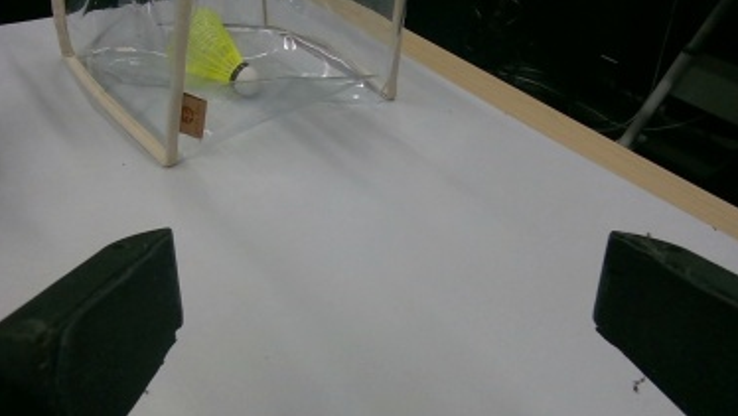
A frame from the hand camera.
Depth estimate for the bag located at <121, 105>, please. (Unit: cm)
35.7 centimeters.
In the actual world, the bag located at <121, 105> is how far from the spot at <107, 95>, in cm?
1.5 centimeters.
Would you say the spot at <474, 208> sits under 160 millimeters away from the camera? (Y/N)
N.
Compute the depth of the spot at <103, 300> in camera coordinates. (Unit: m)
0.060 meters.
